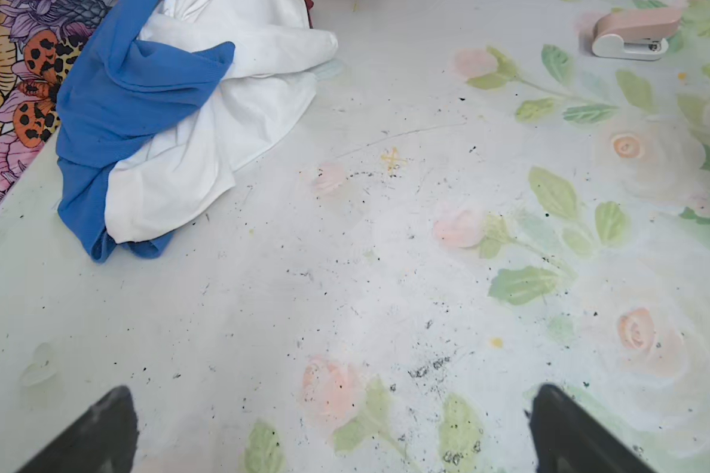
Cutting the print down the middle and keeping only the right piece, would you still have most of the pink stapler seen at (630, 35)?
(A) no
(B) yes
(B) yes
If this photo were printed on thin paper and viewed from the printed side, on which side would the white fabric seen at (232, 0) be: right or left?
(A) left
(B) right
(A) left
